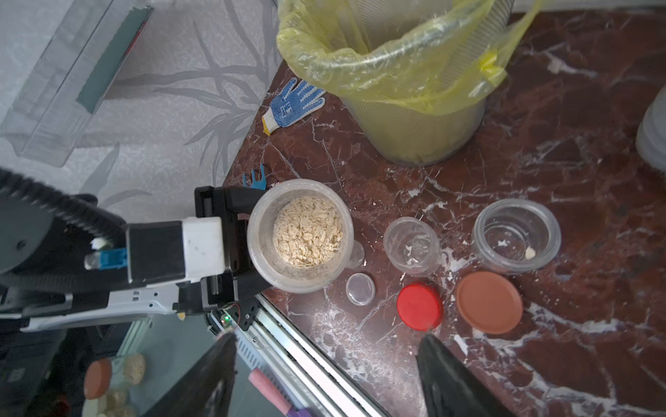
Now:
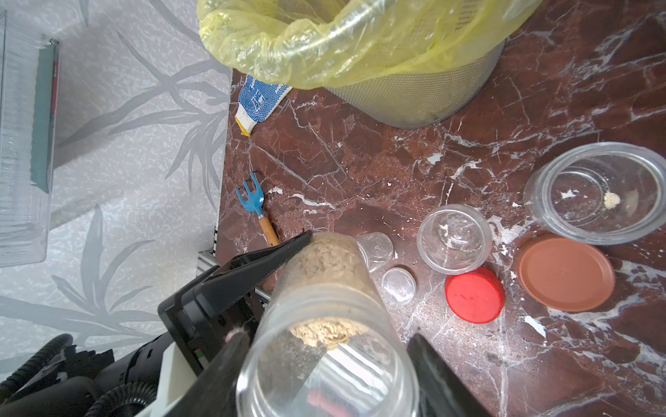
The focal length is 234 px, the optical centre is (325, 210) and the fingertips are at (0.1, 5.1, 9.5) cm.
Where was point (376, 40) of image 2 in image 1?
[387, 73]
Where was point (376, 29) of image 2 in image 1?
[388, 66]
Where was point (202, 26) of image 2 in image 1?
[280, 34]
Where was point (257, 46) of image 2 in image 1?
[315, 55]
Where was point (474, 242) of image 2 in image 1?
[425, 245]
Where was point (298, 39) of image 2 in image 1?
[342, 58]
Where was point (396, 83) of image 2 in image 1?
[396, 114]
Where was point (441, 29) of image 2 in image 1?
[428, 86]
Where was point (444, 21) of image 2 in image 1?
[431, 81]
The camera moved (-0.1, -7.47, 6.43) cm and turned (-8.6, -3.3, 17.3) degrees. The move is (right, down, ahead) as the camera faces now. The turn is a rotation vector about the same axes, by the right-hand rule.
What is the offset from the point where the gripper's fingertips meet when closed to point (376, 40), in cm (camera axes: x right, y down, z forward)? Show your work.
In image 1: (387, 73)
Lens distortion: small, but non-square pixels can throw off triangulation
Estimated depth ≈ 13.2 cm
Right of the camera ≈ 2.9 cm
Down from the camera ≈ -8.9 cm
From the fingertips = (right, down, depth) - fingertips = (2.9, -8.9, 13.2) - (0.1, 5.1, 9.5) = (2.8, -14.0, 3.7) cm
Would the fingertips close on that exact spot? no
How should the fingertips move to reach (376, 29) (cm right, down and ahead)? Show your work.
In image 1: (388, 66)
Lens distortion: small, but non-square pixels can throw off triangulation
Estimated depth ≈ 12.5 cm
Right of the camera ≈ 2.7 cm
Down from the camera ≈ -9.0 cm
From the fingertips = (right, down, depth) - fingertips = (2.7, -9.0, 12.5) - (0.1, 5.1, 9.5) = (2.6, -14.1, 3.0) cm
Would the fingertips close on that exact spot? no
